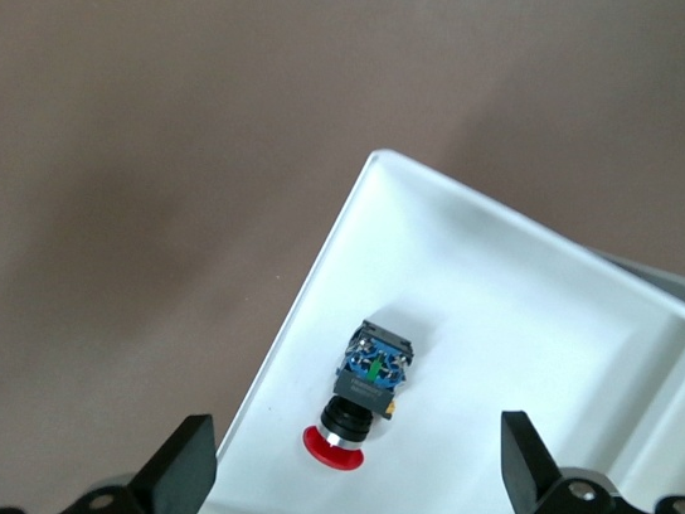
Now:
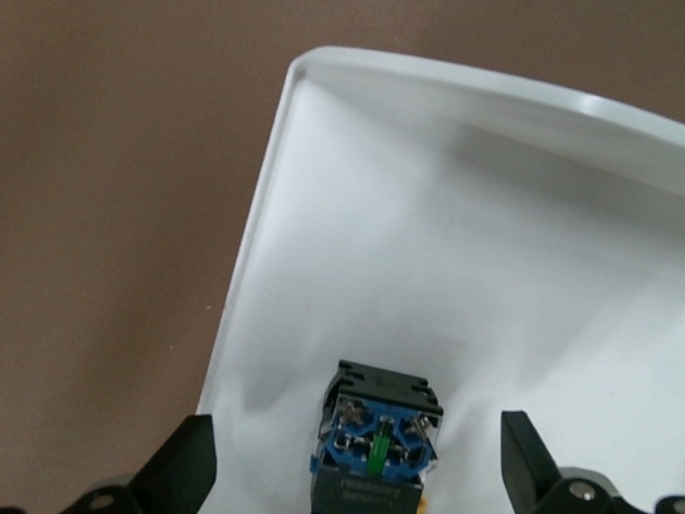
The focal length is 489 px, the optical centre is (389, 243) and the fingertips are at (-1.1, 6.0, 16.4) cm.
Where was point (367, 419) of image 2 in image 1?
[372, 350]
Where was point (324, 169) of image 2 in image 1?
[378, 214]
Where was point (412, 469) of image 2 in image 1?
[390, 383]
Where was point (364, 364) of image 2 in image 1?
[377, 325]
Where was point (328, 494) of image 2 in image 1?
[343, 385]
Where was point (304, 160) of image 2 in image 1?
[368, 207]
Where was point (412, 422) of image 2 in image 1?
[396, 358]
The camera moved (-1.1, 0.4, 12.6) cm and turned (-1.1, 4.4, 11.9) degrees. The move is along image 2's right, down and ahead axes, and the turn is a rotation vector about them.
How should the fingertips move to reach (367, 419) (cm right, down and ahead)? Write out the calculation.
In image 1: (372, 350)
Lens distortion: small
With the camera's turn undone = (372, 350) rotated by (1.1, -4.4, -11.9) degrees = (356, 346)
Disparity in y = 346 - 419 = -73 px
Pixels from centre = 346 - 243 = 103 px
Depth = (focal length × move down - pixels from centre × move ahead) / disparity = (489 × 0.4 - 103 × 12.6) / (-73) = (195.6 - 1297.8) / (-73) = -1102.2 / (-73) = 15.1 cm
Right of the camera = (x - centre x) × depth / focal length = (367 - 389) × 15.1 / 489 = -0.7 cm
Down from the camera = (y - centre y) × depth / focal length = (419 - 243) × 15.1 / 489 = 5.4 cm
From the fingertips = (right, down, depth) - fingertips = (-0.7, 5.4, 15.1) - (-1.1, 6.0, 16.4) = (0.4, -0.6, -1.3) cm
If I closed now, would that point be between the fingertips? yes
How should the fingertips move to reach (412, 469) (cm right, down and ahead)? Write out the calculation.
In image 1: (390, 383)
Lens distortion: small
With the camera's turn undone = (390, 383) rotated by (1.1, -4.4, -11.9) degrees = (381, 374)
Disparity in y = 374 - 469 = -95 px
Pixels from centre = 374 - 243 = 131 px
Depth = (focal length × move down - pixels from centre × move ahead) / disparity = (489 × 0.4 - 131 × 12.6) / (-95) = (195.6 - 1650.6) / (-95) = -1455 / (-95) = 15.3 cm
Right of the camera = (x - centre x) × depth / focal length = (412 - 389) × 15.3 / 489 = 0.7 cm
Down from the camera = (y - centre y) × depth / focal length = (469 - 243) × 15.3 / 489 = 7.1 cm
From the fingertips = (right, down, depth) - fingertips = (0.7, 7.1, 15.3) - (-1.1, 6.0, 16.4) = (1.8, 1.1, -1.1) cm
If I closed now, would that point be between the fingertips? maybe
